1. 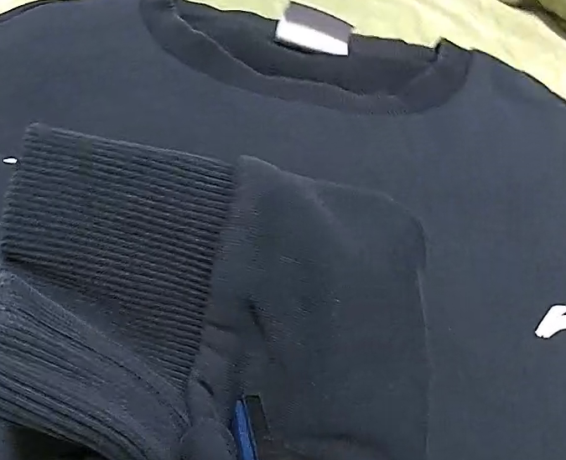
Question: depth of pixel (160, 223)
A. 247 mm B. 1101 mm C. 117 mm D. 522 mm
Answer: C

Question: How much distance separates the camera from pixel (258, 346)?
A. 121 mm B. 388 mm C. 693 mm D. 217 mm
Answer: A

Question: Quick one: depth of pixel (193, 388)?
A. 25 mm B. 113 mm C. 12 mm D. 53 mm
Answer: B

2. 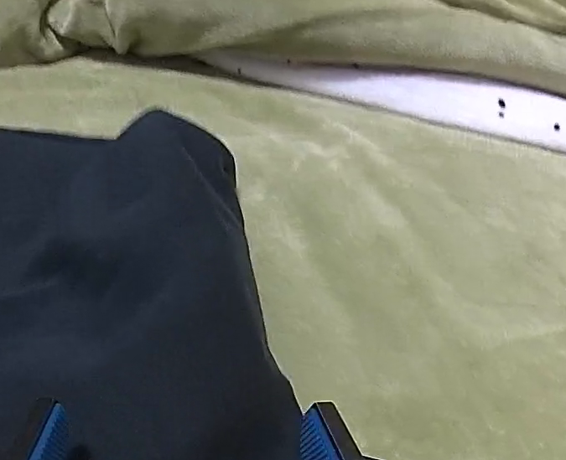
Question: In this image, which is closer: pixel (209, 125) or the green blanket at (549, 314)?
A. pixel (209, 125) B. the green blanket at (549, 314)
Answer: B

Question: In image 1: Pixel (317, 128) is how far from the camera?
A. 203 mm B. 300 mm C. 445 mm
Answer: A

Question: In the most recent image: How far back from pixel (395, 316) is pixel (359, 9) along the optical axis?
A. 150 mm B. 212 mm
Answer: A

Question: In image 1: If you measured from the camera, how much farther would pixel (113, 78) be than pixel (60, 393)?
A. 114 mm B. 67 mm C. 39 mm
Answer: A

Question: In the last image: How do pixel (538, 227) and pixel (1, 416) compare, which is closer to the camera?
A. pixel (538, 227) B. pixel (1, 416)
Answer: B

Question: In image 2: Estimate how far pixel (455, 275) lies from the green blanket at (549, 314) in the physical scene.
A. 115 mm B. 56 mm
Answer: B

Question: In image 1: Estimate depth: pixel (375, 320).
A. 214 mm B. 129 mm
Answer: B

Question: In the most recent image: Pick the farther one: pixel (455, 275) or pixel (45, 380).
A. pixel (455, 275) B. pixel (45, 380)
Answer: A

